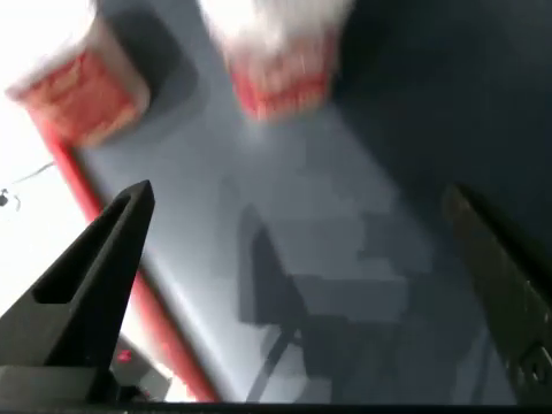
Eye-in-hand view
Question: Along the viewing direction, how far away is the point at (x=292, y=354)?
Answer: 18.4 centimetres or so.

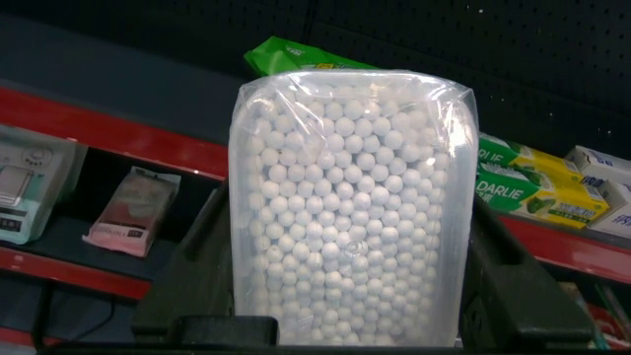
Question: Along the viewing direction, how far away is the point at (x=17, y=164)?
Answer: 63.5 centimetres or so.

